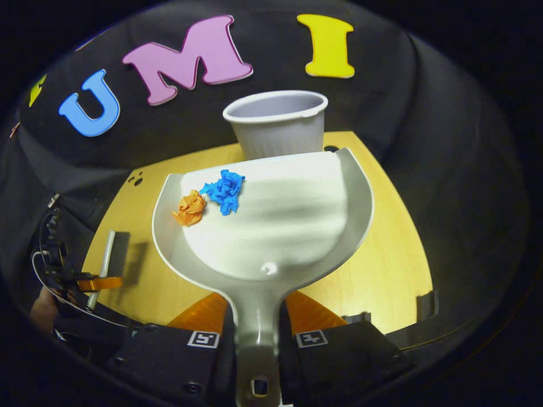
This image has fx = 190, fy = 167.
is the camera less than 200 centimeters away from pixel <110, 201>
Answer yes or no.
Yes.

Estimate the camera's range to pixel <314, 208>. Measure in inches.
Roughly 6.3 inches.

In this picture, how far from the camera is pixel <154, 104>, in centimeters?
Roughly 38.7 centimeters.

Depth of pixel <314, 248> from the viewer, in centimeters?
Roughly 14.3 centimeters.

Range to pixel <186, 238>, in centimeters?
Roughly 16.4 centimeters.

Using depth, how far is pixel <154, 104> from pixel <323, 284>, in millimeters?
Roughly 682 millimeters.

